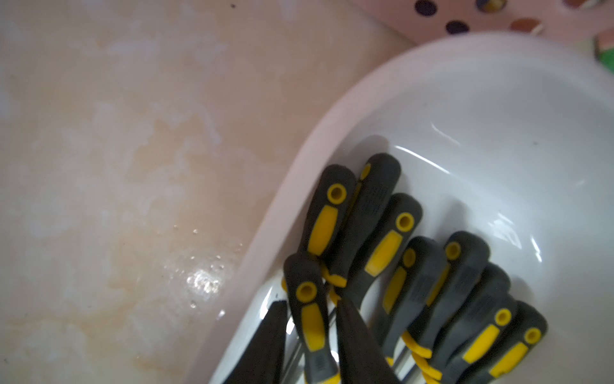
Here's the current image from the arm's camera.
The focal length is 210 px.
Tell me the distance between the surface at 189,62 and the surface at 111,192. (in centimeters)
The straight-line distance between the surface at 189,62 and the surface at 111,192 is 7.0 cm.
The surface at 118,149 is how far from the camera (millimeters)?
The estimated depth of the surface at 118,149 from the camera is 103 mm.
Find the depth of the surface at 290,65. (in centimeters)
Relative to the camera, the surface at 290,65 sits at a depth of 10.4 cm.
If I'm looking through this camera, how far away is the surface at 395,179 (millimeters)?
The range from the camera to the surface at 395,179 is 99 mm.
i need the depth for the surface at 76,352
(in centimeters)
The surface at 76,352 is at a depth of 11.1 cm.
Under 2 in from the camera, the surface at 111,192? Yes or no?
no
